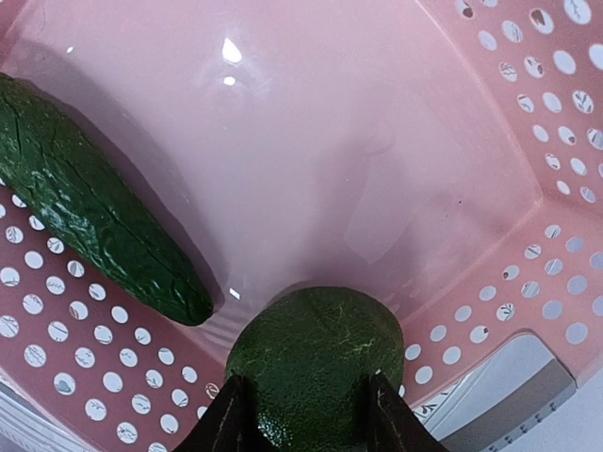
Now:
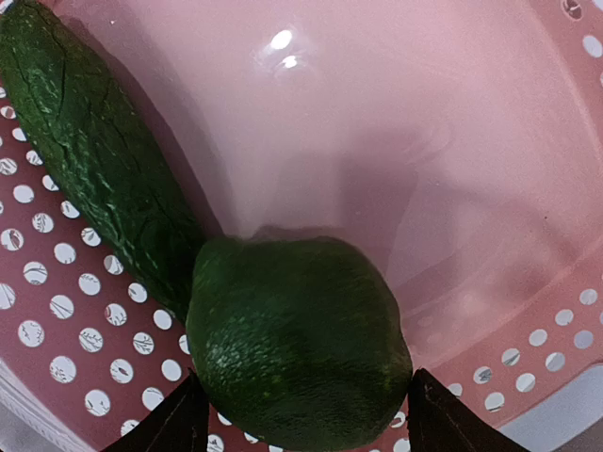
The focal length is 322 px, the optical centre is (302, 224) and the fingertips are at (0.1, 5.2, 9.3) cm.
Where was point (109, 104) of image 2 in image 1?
[58, 142]
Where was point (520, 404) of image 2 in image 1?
[476, 354]
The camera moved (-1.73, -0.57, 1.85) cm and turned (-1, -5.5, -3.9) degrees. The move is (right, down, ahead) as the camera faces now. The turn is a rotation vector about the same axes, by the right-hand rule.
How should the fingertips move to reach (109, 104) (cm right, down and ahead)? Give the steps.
In image 1: (58, 142)
Lens distortion: too large to triangulate
Depth by eye ≈ 8.9 cm
Right of the camera ≈ -6.4 cm
Down from the camera ≈ -4.0 cm
From the fingertips = (right, down, depth) − fingertips = (-6.4, -4.0, 8.9) − (0.1, 5.2, 9.3) = (-6.5, -9.2, -0.4) cm
Between the fingers? no
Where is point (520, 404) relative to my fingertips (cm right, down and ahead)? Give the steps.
In image 1: (476, 354)
Lens distortion: too large to triangulate
Depth by eye ≈ 9.1 cm
Right of the camera ≈ 8.4 cm
Down from the camera ≈ 7.0 cm
From the fingertips = (right, down, depth) − fingertips = (8.4, 7.0, 9.1) − (0.1, 5.2, 9.3) = (8.3, 1.8, -0.2) cm
Between the fingers? no
